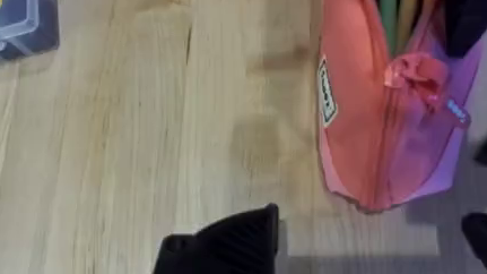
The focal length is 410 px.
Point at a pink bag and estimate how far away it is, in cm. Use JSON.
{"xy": [393, 118], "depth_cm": 19.0}
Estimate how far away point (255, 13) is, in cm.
30.8
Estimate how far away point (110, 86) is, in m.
0.31
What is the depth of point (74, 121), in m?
0.31
